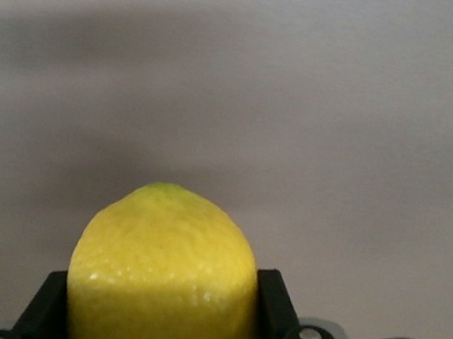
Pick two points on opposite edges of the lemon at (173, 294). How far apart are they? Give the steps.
Real span ≈ 5.4 cm
Edges: (68, 294), (256, 294)
Span in pixels = 256 − 68 = 188 px
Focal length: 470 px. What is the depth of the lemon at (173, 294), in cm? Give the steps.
Depth = focal length × real span ÷ span in pixels = 470 × 5.4 ÷ 188 = 13.5 cm
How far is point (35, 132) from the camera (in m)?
0.273
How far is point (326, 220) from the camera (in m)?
0.282
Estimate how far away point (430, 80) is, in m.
0.260
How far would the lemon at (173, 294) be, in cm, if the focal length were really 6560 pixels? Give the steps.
Depth = focal length × real span ÷ span in pixels = 6560 × 5.4 ÷ 188 = 188.4 cm
